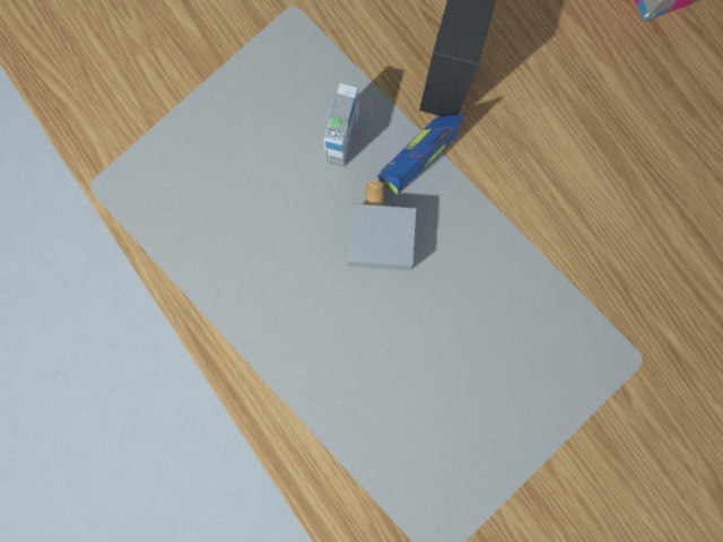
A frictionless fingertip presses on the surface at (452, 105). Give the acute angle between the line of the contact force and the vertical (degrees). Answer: roughly 90°
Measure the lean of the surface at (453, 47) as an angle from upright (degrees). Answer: roughly 90°
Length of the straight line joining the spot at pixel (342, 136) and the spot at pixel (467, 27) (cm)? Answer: roughly 14.4 centimeters
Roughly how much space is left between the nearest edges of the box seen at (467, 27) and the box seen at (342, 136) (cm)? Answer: roughly 6.3 centimeters
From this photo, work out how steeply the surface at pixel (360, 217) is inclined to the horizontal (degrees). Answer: roughly 0°
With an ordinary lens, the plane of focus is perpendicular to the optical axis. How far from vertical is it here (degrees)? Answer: roughly 83°
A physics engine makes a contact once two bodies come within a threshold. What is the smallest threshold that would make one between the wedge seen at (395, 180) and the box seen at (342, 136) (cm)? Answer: roughly 3.4 centimeters
